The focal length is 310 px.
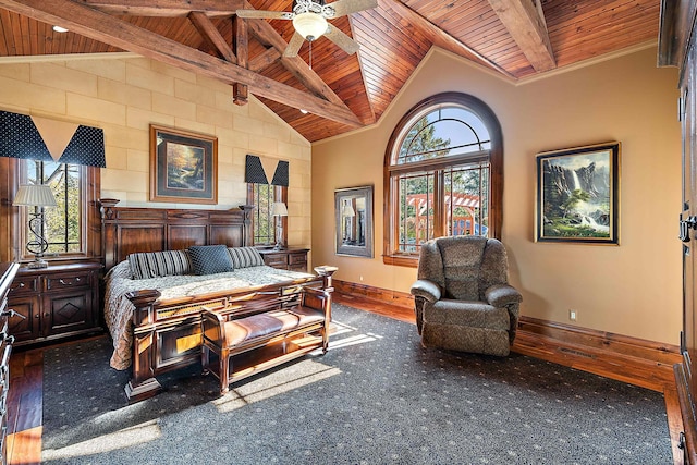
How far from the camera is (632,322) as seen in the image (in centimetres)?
311

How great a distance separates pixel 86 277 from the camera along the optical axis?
373cm

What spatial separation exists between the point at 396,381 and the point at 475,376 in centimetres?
71

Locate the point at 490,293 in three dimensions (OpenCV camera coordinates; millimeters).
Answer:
(1483, 636, 3285)

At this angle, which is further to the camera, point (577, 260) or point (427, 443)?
point (577, 260)

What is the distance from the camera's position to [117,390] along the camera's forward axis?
2527 millimetres

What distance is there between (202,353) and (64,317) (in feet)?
6.88

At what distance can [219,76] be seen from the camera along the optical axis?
390 cm

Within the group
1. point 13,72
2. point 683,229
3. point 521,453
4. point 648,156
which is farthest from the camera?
point 13,72

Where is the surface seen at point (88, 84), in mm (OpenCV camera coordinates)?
(-3297, -1880, 3996)

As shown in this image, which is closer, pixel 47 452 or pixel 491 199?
pixel 47 452

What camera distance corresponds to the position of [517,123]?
151 inches

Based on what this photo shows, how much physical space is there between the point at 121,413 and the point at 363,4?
11.6ft

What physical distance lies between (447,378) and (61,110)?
17.2 ft

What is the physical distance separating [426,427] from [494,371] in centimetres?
112

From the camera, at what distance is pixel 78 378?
108 inches

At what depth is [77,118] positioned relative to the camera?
3932 mm

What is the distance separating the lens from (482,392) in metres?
2.51

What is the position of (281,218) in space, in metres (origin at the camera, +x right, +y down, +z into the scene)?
(-1.32, -0.28, 6.20)

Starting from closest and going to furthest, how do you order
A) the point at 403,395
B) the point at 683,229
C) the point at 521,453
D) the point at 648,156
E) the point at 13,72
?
the point at 683,229 < the point at 521,453 < the point at 403,395 < the point at 648,156 < the point at 13,72

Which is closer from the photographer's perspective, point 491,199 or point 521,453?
point 521,453

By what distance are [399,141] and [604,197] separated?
2919 millimetres

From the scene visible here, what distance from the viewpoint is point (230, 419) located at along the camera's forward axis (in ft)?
7.06
